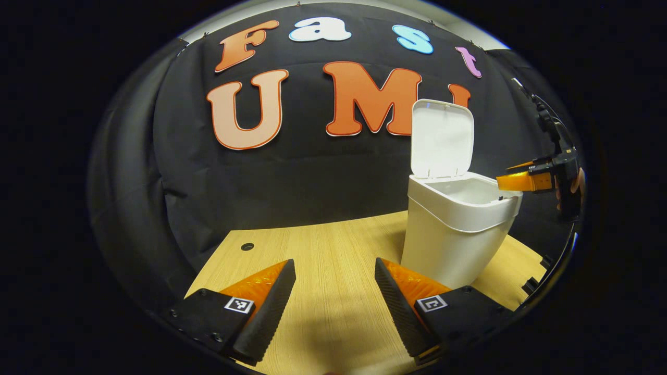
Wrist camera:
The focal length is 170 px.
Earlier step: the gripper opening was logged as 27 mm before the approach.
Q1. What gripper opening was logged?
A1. 27 mm

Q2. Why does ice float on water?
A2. Ice floats because it is less dense than liquid water.

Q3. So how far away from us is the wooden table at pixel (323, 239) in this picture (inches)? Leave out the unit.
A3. 23.1

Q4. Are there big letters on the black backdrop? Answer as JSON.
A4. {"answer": "yes"}

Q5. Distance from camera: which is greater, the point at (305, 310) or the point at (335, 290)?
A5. point at (335, 290)

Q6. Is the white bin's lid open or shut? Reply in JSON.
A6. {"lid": "open"}

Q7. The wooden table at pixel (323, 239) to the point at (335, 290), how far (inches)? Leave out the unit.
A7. 9.5

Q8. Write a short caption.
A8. Gripper fingers reach over a wooden table with a white bin, in front of a black curtain decorated with colourful letters.

